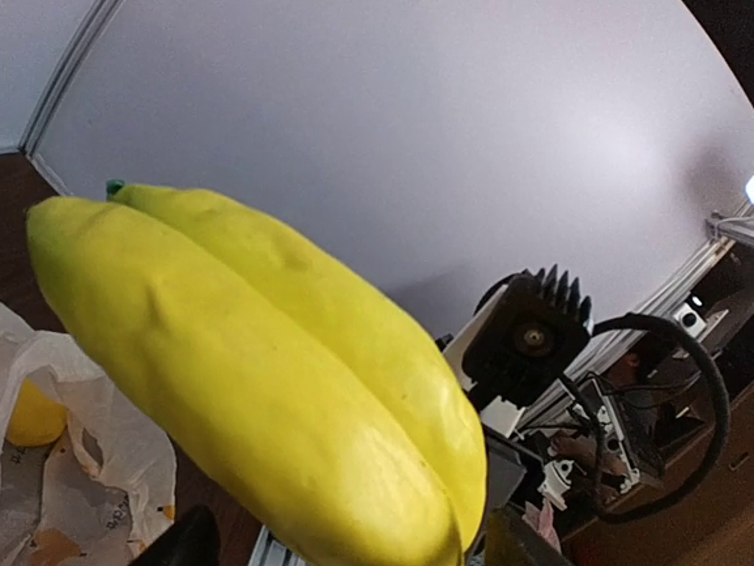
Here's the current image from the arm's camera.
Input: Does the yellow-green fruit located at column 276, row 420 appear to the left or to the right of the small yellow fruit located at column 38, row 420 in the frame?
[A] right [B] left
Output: [A] right
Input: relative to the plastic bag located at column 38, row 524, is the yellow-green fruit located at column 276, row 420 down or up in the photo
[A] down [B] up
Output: [B] up
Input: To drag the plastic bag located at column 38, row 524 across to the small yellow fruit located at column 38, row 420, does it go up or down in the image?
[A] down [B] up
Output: [B] up
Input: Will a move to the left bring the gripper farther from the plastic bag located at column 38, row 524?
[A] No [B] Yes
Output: [A] No
